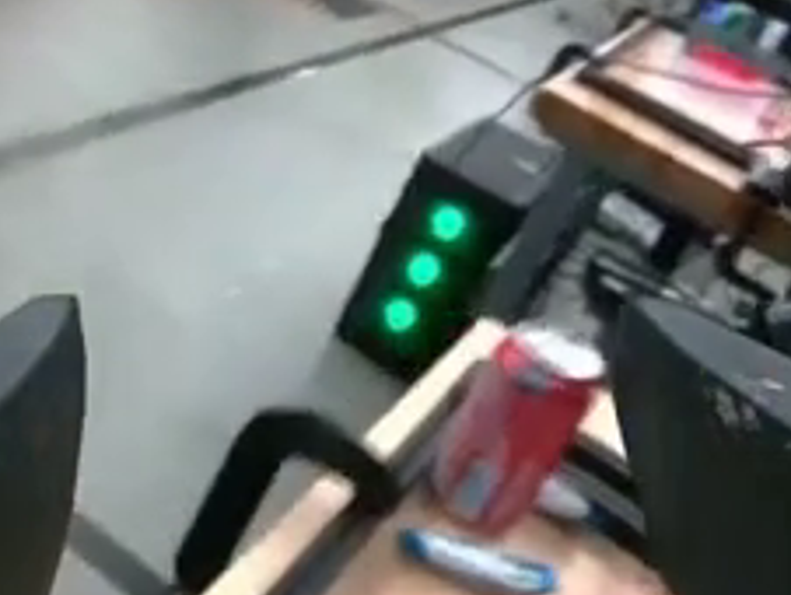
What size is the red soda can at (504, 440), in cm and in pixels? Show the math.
Real size ≈ 13.0 cm
Opposite edges: (463, 524), (558, 333)
Apparent size = sqrt((558 - 463)^2 + (524 - 333)^2) = 213 px
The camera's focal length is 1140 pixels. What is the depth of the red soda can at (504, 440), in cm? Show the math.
Depth = focal length * real size / apparent size = 1140 * 13.0 / 213 = 69.6 cm
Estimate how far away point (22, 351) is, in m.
0.090
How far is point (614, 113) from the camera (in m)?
1.745
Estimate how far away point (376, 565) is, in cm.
63.5
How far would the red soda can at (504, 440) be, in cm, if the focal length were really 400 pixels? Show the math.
Depth = focal length * real size / apparent size = 400 * 13.0 / 213 = 24.4 cm
